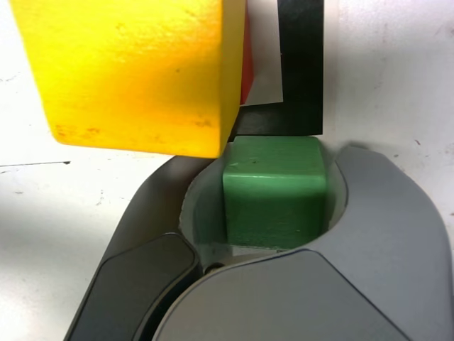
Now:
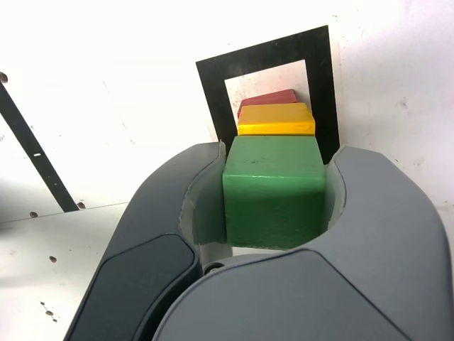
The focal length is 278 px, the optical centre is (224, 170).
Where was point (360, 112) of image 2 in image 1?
[366, 41]
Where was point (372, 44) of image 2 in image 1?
out of view
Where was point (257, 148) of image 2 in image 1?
moved
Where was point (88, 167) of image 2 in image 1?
out of view
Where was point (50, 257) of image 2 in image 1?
out of view
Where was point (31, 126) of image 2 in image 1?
out of view
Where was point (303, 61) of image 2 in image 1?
out of view
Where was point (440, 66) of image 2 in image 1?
out of view
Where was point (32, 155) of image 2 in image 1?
out of view
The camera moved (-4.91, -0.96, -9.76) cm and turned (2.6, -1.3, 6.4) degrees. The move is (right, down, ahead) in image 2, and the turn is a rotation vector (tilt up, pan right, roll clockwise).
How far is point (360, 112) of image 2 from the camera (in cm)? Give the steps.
Same point in image 1: (366, 41)
Lens distortion: small
With the camera's turn undone = (366, 41) rotated by (-2.6, 1.3, -6.4) degrees = (356, 40)
Shift in y = 40 - 112 = -72 px
Pixels from centre = 40 - 170 = -130 px
Depth = (focal length × move down - pixels from centre × move ahead) / shift = (278 × (-0.96) - (-130) × (-9.76)) / (-72) = (-266.88 - 1268.8) / (-72) = -1535.68 / (-72) = 21.3 cm
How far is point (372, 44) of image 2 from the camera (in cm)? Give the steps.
Same point in image 1: out of view, so can't triangulate
Depth ≈ 19.0 cm
